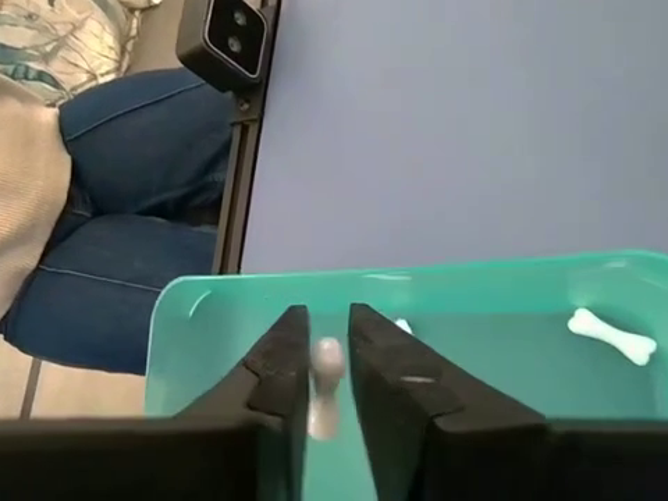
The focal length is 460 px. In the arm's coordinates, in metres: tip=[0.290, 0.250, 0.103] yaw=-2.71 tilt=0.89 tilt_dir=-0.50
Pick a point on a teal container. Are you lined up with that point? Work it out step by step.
Teal container: pixel (455, 327)
Where the gripper would land if it went straight down: (459, 356)
Error right in the picture: about 0.000 m
Error up in the picture: about 0.012 m
Picture right, in the arm's axes = (cos(yaw), sin(yaw)) = (cos(-2.71), sin(-2.71)) = (-0.908, -0.418)
Picture up, in the arm's axes = (-sin(yaw), cos(yaw)) = (0.418, -0.908)
Move = error right * picture right + error up * picture up = 0.000 * (-0.908, -0.418) + 0.012 * (0.418, -0.908) = (0.005, -0.011) m
Target = tip + move = (0.290, 0.250) + (0.005, -0.011) = (0.295, 0.239) m
Length of the move = sqrt(0.005^2 + (-0.011)^2) = 0.012 m
Lined up (within 0.02 m)? 0.012 < 0.02, so yes
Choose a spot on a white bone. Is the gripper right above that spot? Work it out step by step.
White bone: pixel (610, 336)
Where the gripper would land if it went straight down: (459, 356)
Error right in the picture: about 0.053 m
Error up in the picture: about 0.004 m
Picture right, in the arm's axes = (cos(yaw), sin(yaw)) = (cos(-2.71), sin(-2.71)) = (-0.908, -0.418)
Picture up, in the arm's axes = (-sin(yaw), cos(yaw)) = (0.418, -0.908)
Move = error right * picture right + error up * picture up = 0.053 * (-0.908, -0.418) + 0.004 * (0.418, -0.908) = (-0.046, -0.026) m
Target = tip + move = (0.290, 0.250) + (-0.046, -0.026) = (0.244, 0.224) m
Length of the move = sqrt((-0.046)^2 + (-0.026)^2) = 0.053 m
Lined up (within 0.02 m)? 0.053 >= 0.02, so no
